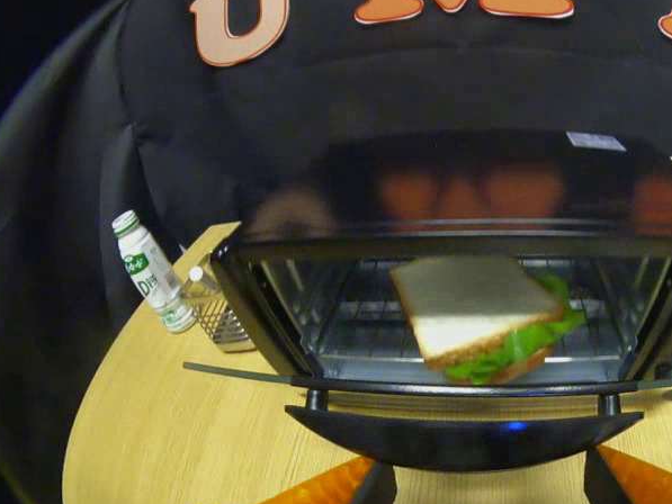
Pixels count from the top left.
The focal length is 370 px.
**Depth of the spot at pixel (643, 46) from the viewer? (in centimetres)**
That's 35.6 centimetres.

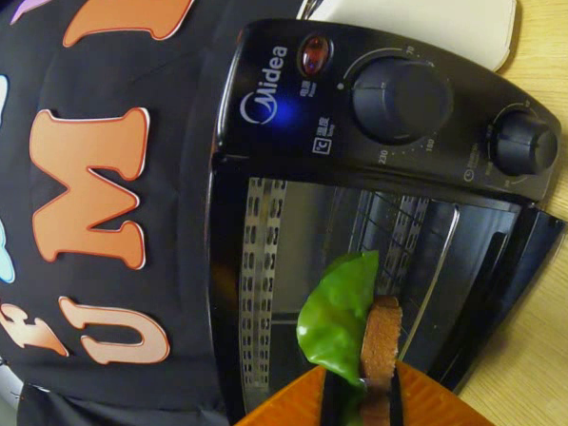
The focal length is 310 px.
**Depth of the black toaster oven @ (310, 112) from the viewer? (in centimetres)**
That's 9.6 centimetres.

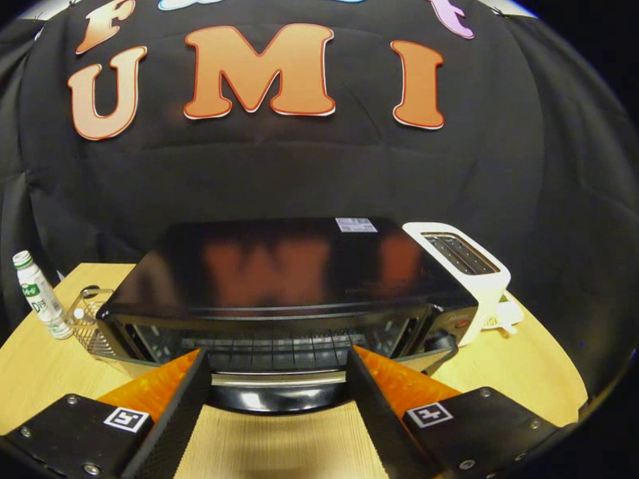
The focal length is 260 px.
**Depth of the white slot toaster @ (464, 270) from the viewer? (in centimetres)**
That's 33.1 centimetres.

